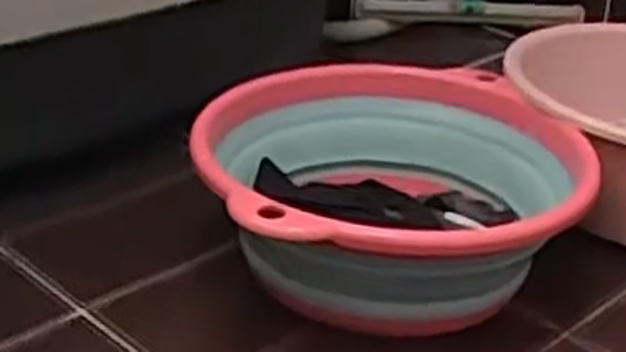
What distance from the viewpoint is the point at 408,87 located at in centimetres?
109.5

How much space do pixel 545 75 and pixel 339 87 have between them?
0.776ft

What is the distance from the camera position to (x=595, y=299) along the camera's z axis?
0.967 metres

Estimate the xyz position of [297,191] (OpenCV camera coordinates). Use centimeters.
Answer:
(-1.6, 1.6, 106.7)

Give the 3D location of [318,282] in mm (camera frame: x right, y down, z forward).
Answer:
(5, 87, 854)

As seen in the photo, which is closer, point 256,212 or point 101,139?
point 256,212

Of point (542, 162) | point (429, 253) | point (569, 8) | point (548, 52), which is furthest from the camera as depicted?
point (569, 8)

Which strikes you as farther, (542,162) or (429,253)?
(542,162)

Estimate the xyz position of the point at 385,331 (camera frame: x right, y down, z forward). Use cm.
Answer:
(6.1, 13.2, 88.5)

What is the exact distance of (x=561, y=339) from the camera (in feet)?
2.981

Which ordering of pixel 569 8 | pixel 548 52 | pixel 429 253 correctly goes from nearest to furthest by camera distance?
pixel 429 253, pixel 548 52, pixel 569 8

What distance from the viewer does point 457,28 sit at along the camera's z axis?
153.8 centimetres

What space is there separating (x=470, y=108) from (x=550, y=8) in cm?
53.4

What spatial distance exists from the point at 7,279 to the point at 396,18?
777 mm

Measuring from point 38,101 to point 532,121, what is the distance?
0.483 m

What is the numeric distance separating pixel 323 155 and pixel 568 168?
247 mm

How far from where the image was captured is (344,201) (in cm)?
103.1

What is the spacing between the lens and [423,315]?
0.865 meters

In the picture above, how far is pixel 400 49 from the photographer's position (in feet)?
4.919

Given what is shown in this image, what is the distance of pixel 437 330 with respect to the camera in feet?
2.909

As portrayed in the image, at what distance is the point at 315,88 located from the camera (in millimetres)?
1073

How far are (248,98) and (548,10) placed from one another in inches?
26.35

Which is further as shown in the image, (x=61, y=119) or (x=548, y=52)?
(x=548, y=52)
